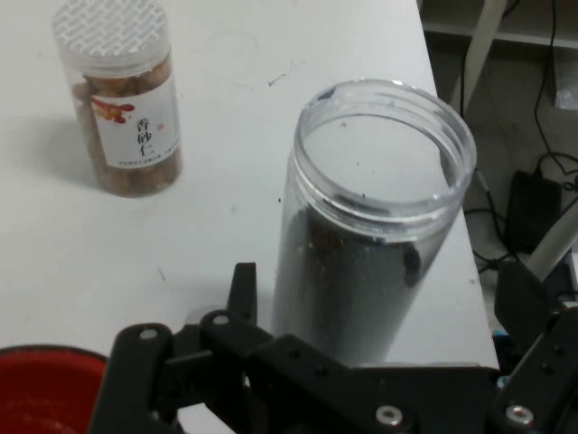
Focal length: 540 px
<question>Please identify which of the spot at pixel (285, 268) and the spot at pixel (22, 70) is nearest the camera.</question>
<answer>spot at pixel (285, 268)</answer>
<question>What's the range from the camera to the spot at pixel (318, 294) (meters)? Leave out the unit.</question>
<answer>0.214</answer>
<question>Depth estimate for the spot at pixel (478, 26), please. (Unit: meters) Leave out the unit.</question>
<answer>1.079</answer>
<question>Estimate how far from the lens the spot at pixel (397, 405) is. (Unit: meters) Leave out the unit.</question>
<answer>0.095</answer>
<question>How far is the spot at pixel (19, 235) to the spot at pixel (82, 57) (meters)? Leave out the unit.</question>
<answer>0.132</answer>
